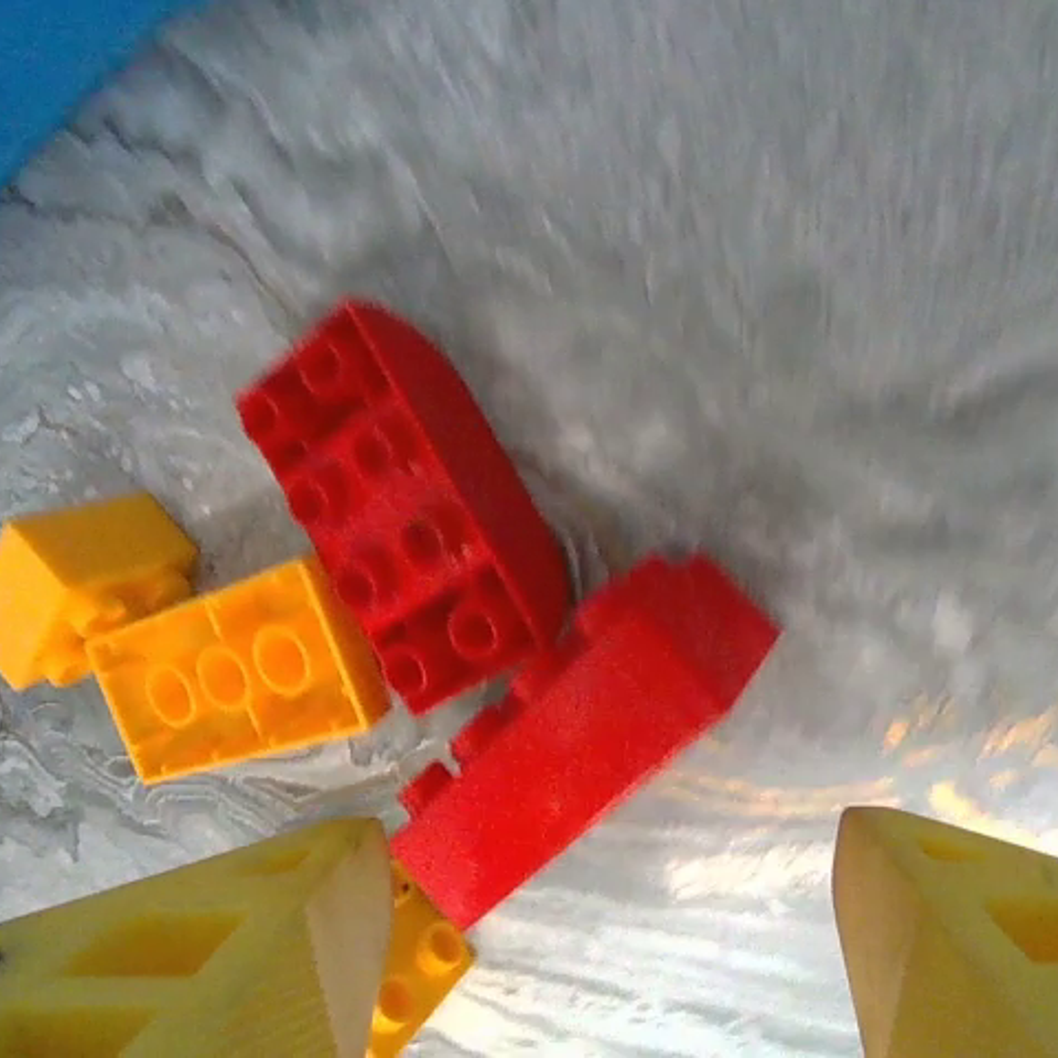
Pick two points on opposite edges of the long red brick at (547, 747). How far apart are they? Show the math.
Actual size ≈ 7.0 cm
Edge pixels: (403, 867), (739, 588)
Size in the image = √((739 − 403)² + (867 − 588)²) = 437 px
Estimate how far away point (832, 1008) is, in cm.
14.9
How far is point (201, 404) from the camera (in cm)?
17.7
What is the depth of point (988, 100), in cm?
11.1
